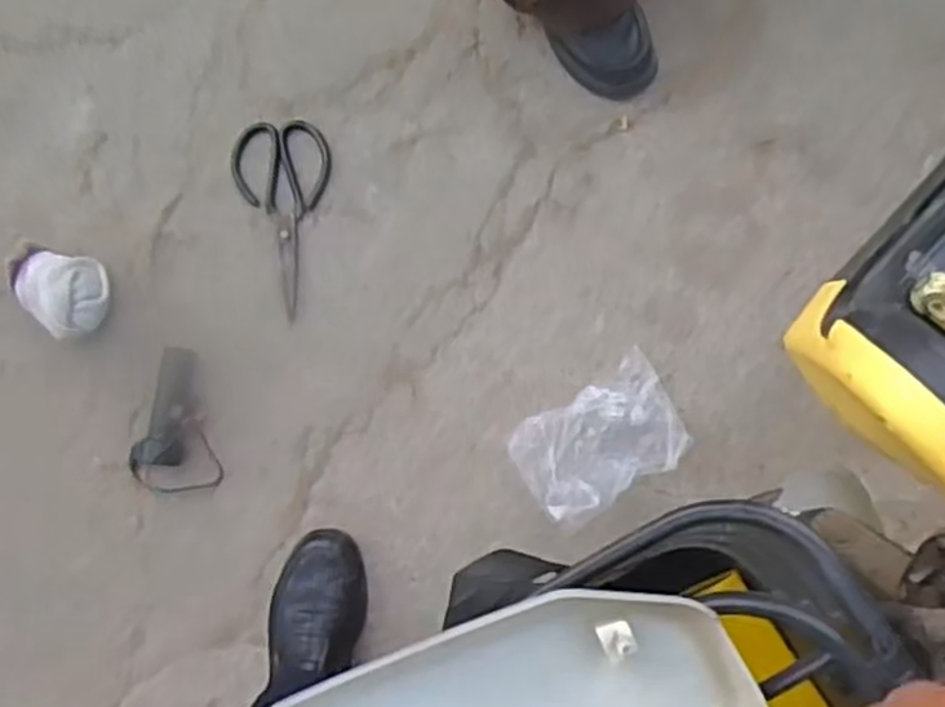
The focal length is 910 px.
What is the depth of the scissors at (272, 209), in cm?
103.8
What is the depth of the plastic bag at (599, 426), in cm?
98.5
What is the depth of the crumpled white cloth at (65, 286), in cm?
104.2
